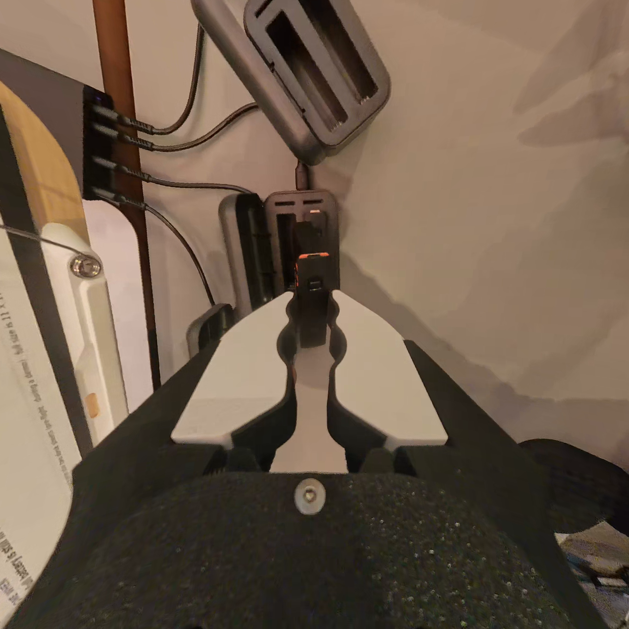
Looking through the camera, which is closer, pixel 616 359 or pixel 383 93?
pixel 383 93

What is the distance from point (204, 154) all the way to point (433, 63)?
168 mm

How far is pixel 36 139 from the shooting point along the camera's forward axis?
11.1 cm

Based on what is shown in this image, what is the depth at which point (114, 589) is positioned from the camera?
3.8cm

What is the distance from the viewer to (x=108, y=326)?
13.9 centimetres

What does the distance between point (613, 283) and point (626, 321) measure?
1.84 inches

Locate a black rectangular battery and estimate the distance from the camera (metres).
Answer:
(311, 306), 0.137 metres

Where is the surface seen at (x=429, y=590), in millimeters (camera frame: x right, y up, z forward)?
(17, -41, 39)

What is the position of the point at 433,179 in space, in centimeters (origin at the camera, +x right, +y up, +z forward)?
(9.1, 10.3, 20.1)

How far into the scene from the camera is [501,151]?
0.193 metres

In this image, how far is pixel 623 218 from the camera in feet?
0.688

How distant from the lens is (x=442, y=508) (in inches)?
1.88

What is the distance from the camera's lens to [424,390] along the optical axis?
7.6cm

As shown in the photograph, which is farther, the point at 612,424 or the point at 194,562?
the point at 612,424

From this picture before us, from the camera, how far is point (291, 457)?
13.09 inches

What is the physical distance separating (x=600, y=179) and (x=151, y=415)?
31.5cm

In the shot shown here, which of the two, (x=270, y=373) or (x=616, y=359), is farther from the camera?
(x=616, y=359)

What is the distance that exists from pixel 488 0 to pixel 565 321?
0.826 ft
